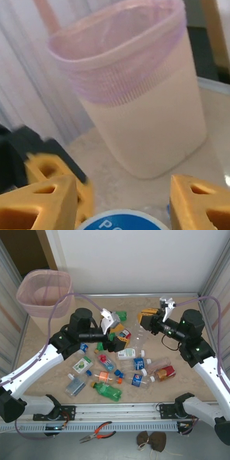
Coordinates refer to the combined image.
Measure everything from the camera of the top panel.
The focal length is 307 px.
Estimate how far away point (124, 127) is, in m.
0.551
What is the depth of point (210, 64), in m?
0.949
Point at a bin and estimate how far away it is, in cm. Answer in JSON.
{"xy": [140, 103], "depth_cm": 53.2}
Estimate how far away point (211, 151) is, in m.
0.631
